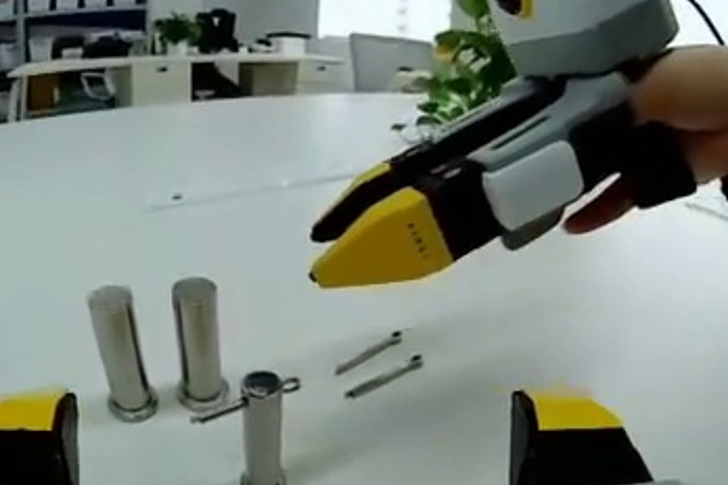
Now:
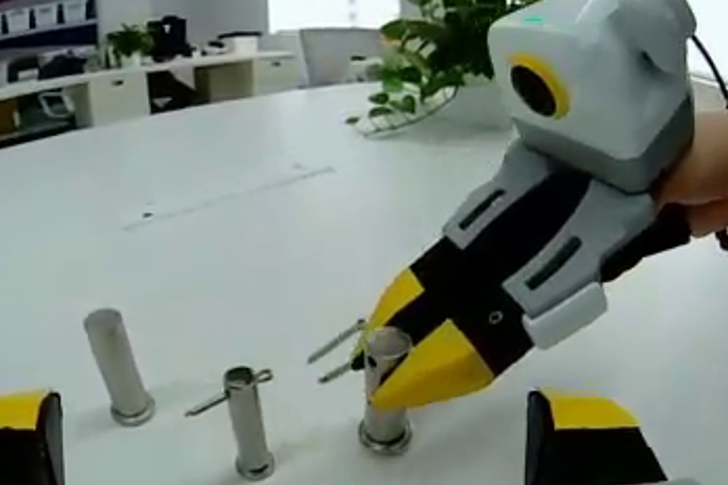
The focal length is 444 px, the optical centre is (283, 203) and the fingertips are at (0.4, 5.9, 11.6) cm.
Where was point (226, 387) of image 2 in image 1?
[244, 394]
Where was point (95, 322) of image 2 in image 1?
[100, 301]
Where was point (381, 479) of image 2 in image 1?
out of view
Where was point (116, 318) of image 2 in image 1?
[124, 299]
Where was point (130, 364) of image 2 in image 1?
[135, 353]
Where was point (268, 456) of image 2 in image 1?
[280, 475]
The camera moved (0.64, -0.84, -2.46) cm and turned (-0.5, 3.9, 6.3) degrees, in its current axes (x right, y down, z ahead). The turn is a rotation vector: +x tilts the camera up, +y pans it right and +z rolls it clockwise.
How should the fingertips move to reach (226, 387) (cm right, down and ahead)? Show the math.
Same point in image 1: (244, 394)
Lens distortion: small
Without the rotation = (244, 394) rotated by (0.5, -3.9, -6.3) degrees = (235, 395)
Shift in x = 235 - 226 = 9 px, too small to triangulate
Depth by eye ≈ 15.7 cm
Right of the camera ≈ -2.1 cm
Down from the camera ≈ 7.0 cm
Offset = (right, down, depth) - fingertips = (-2.1, 7.0, 15.7) - (0.4, 5.9, 11.6) = (-2.5, 1.1, 4.1) cm
Between the fingers? no
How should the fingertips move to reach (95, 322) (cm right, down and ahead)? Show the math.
Same point in image 1: (100, 301)
Lens distortion: too large to triangulate
Depth by eye ≈ 19.0 cm
Right of the camera ≈ -8.9 cm
Down from the camera ≈ 5.6 cm
Offset = (right, down, depth) - fingertips = (-8.9, 5.6, 19.0) - (0.4, 5.9, 11.6) = (-9.3, -0.3, 7.4) cm
Between the fingers? no
